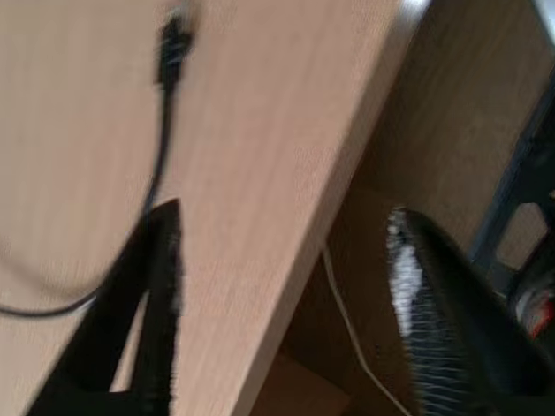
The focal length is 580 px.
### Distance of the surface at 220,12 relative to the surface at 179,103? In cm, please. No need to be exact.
The distance is about 5cm.

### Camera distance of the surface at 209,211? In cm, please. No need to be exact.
The camera is 31cm from the surface at 209,211.

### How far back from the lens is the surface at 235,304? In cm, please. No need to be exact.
Maybe 31cm.

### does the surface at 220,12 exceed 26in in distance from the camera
no

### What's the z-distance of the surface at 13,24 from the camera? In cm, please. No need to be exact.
Close to 34cm.

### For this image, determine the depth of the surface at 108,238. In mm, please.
Close to 343mm.

